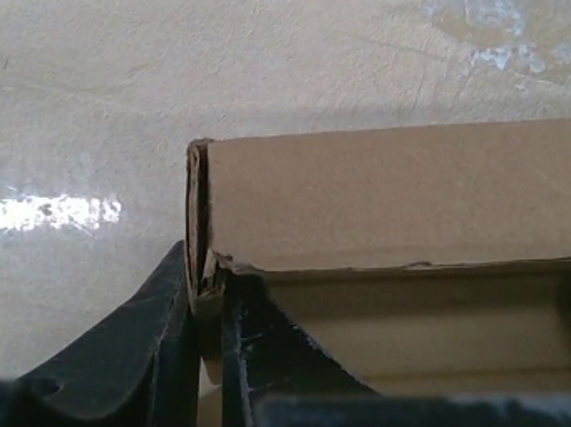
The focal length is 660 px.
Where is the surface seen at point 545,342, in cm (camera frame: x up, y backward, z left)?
(-3.4, -18.0, -6.9)

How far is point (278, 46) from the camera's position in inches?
7.32

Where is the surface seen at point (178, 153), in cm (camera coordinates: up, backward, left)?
(1.7, -18.0, 3.0)

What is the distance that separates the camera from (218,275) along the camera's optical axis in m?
0.102

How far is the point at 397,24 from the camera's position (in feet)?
0.622

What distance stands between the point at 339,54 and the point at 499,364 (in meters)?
0.095

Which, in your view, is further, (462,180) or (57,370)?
(462,180)

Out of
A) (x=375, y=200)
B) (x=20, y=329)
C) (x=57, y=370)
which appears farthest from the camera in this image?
(x=20, y=329)

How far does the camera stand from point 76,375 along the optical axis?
0.260ft

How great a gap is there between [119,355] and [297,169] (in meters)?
0.038

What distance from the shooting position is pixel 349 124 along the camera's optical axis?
0.185 metres

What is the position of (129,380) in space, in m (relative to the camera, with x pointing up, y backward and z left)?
(-0.019, -0.077, 0.018)

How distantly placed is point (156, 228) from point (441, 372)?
3.32 inches

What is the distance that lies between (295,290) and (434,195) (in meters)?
0.081

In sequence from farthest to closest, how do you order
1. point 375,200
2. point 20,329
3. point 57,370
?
point 20,329 → point 375,200 → point 57,370

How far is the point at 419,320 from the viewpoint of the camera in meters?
0.179

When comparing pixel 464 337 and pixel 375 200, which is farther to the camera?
pixel 464 337

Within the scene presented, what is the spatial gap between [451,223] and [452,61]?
0.104 meters

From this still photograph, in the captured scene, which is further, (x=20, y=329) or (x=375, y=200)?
(x=20, y=329)

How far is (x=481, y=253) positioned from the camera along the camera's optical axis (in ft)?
0.322

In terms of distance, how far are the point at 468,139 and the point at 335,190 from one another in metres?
0.024

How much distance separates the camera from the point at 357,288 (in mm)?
180

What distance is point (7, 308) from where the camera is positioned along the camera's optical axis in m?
0.171
